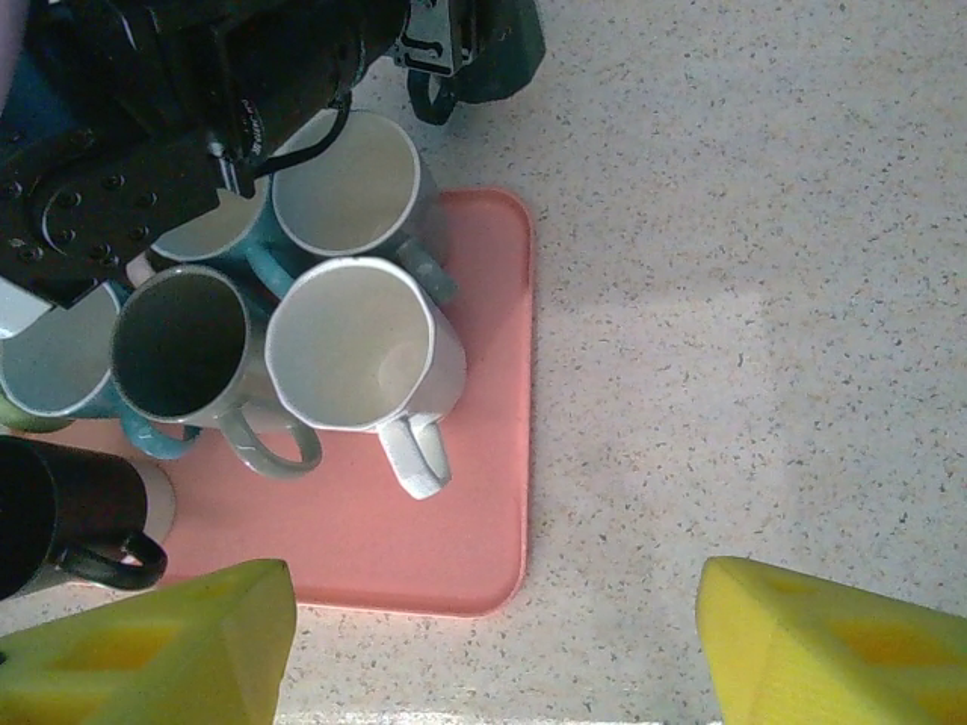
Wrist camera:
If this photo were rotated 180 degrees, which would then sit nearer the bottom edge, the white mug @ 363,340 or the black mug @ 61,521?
The white mug.
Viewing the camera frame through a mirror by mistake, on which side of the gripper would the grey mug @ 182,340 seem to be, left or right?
Right.
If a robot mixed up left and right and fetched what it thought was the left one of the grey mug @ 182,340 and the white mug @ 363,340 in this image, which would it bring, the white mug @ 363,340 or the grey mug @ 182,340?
The white mug.
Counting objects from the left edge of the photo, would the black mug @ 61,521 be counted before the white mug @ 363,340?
Yes.
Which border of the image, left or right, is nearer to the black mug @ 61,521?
Left.
